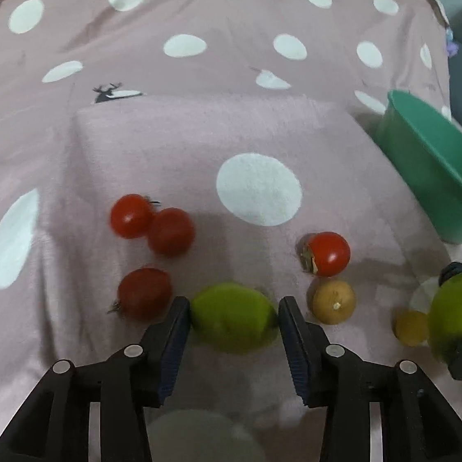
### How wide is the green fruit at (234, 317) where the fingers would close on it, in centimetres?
3.8 cm

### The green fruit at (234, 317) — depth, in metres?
0.101 m

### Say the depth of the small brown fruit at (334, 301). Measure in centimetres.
13.2 cm

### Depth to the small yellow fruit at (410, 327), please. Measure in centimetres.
13.4 cm

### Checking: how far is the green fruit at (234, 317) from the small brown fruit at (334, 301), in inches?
2.5 in

